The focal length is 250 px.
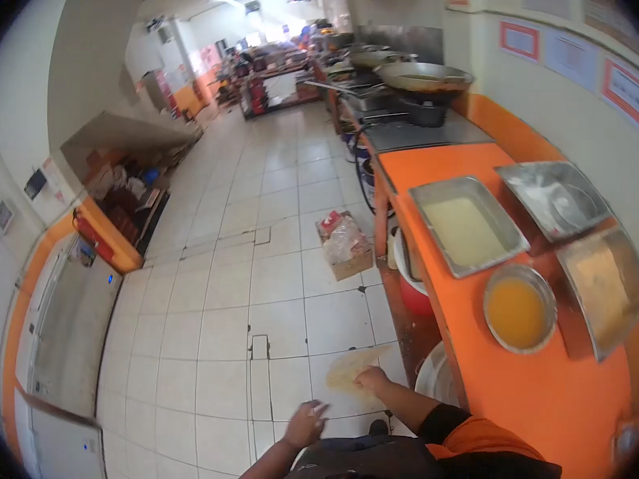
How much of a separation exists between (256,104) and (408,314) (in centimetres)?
387.5

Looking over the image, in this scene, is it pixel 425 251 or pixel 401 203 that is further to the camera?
pixel 401 203

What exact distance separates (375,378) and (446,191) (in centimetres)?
57.0

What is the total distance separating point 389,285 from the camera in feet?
4.714

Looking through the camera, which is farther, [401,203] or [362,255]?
[362,255]

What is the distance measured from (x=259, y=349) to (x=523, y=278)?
4.571 feet

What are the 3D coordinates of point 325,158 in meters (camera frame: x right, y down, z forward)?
(0.067, -0.880, 2.575)

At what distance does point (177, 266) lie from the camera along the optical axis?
198.4cm

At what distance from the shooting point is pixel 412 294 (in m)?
1.282

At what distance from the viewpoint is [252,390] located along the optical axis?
3.982 feet

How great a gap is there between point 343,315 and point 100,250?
2190mm

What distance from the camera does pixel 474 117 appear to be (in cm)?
106.2

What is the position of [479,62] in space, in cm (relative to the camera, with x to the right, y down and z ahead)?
(90.5, -100.2, 88.6)

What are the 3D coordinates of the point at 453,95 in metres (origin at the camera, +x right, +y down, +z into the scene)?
(0.782, -0.836, 1.091)

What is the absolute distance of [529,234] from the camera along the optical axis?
0.537 meters

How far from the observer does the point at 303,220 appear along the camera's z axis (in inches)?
79.52

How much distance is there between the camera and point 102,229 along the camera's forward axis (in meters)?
1.641

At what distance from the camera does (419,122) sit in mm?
1077

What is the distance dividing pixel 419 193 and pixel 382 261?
91.0 centimetres

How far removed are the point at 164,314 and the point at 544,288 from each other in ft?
7.410
